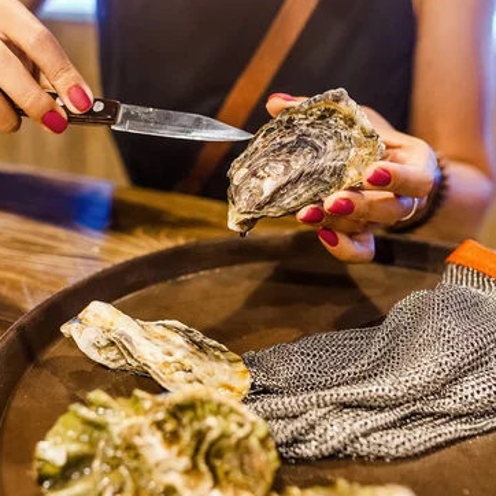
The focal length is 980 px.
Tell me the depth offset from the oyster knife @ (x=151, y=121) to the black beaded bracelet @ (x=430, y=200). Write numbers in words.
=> Ninety-six millimetres.
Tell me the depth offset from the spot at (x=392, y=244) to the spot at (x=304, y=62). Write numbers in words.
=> One hundred fifty-seven millimetres.
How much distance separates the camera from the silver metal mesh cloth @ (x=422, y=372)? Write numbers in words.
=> Four hundred sixty-eight millimetres.
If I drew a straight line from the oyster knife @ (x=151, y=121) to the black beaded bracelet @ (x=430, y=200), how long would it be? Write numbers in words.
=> Two hundred five millimetres.
